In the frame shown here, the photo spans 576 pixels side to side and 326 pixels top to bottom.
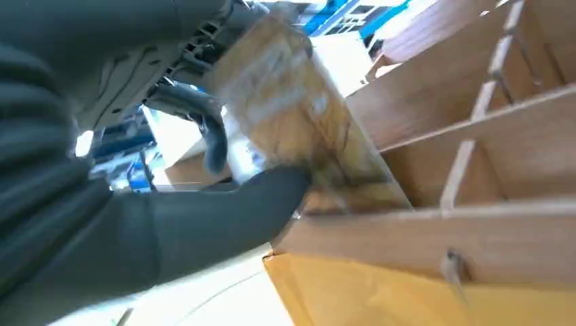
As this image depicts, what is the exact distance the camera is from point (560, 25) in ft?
0.353

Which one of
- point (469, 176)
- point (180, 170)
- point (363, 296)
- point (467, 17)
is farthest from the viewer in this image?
point (180, 170)

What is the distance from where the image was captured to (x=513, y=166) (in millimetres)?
70

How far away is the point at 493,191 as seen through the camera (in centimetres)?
7.1

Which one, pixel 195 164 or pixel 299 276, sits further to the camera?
pixel 195 164

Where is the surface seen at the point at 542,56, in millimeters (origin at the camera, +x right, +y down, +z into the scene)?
(94, -40, 108)

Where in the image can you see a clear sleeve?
(293,115)

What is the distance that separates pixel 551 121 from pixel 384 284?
55 millimetres

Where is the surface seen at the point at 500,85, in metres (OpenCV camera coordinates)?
(0.062, -0.023, 0.085)

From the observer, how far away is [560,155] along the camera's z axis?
0.208 ft

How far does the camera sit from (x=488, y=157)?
7.3cm

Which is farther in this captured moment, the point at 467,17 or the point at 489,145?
the point at 467,17

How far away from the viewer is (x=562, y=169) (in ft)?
0.210

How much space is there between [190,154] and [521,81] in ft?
3.089

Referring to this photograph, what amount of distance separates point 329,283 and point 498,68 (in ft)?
0.285

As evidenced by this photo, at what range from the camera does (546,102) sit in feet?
0.202

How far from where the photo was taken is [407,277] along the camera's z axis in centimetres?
7.5

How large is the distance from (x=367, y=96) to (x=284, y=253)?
0.332 feet
